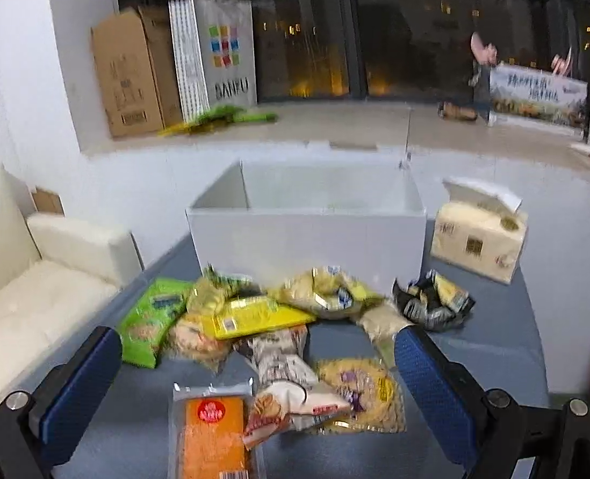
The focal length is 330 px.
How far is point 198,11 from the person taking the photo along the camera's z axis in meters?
0.752

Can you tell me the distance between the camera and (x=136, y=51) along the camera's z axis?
0.743 metres

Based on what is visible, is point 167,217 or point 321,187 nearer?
point 321,187

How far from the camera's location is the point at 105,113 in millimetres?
879

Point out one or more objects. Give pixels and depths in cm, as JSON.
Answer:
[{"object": "orange packet", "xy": [214, 454], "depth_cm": 22.7}, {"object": "cream sofa", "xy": [8, 282], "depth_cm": 90.6}, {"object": "open white box", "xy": [309, 239], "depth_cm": 37.4}, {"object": "green packet", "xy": [148, 320], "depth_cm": 37.1}, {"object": "tissue box", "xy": [479, 239], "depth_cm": 39.8}, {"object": "picture-printed bag", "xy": [288, 379], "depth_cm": 22.5}]

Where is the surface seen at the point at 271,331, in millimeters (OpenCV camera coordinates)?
(-24, 97, 340)

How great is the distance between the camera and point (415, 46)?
87.1 centimetres

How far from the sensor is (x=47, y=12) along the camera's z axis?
591 millimetres

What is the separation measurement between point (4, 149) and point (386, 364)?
1.549 metres

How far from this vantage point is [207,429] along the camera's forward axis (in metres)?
0.248

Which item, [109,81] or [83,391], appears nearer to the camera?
[83,391]

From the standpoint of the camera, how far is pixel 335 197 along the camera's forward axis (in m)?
0.555

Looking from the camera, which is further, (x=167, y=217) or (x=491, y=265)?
(x=167, y=217)

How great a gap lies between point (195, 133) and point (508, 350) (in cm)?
78.0

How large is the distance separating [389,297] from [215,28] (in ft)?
2.988

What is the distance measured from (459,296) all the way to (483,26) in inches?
37.13

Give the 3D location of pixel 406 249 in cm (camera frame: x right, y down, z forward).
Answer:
(12.6, 1.1, 35.8)

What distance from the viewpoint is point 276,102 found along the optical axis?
43.98 inches
